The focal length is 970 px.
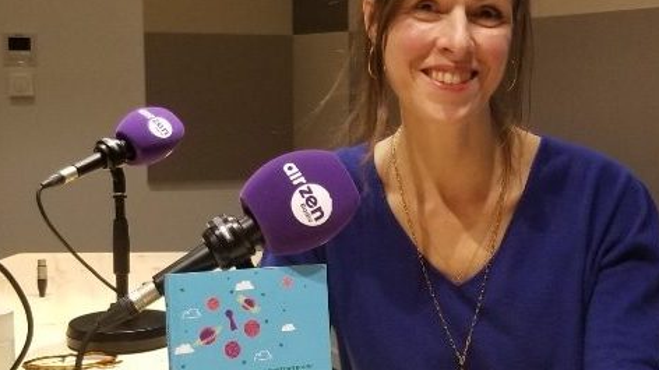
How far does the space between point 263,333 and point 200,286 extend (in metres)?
0.08

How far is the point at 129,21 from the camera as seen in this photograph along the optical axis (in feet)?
13.1

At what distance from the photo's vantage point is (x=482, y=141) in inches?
54.8

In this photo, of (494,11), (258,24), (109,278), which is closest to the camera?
(494,11)

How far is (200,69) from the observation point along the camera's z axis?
15.2 feet

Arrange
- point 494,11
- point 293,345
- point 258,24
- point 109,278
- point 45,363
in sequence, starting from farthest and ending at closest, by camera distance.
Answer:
point 258,24
point 109,278
point 45,363
point 494,11
point 293,345

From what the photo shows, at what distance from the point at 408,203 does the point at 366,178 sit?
0.07 meters

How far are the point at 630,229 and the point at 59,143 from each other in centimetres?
309

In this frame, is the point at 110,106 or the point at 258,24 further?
the point at 258,24

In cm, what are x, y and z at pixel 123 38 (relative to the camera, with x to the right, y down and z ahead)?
(-85, -60, 399)

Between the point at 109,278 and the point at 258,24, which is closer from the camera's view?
the point at 109,278

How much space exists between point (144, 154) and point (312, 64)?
300 cm

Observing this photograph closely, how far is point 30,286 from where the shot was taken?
2132 mm

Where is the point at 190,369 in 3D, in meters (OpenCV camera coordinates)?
(-0.12, 0.16, 0.86)

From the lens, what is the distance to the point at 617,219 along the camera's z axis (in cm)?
128

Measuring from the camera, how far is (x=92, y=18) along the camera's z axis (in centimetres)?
395

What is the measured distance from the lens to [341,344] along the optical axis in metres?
1.36

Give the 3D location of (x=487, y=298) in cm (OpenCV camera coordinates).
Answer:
(21, 15, 129)

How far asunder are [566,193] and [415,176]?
0.22m

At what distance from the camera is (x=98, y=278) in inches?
82.7

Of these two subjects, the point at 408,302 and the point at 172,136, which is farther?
the point at 172,136

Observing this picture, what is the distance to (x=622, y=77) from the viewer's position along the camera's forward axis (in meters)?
2.52

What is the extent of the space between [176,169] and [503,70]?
3.42 m
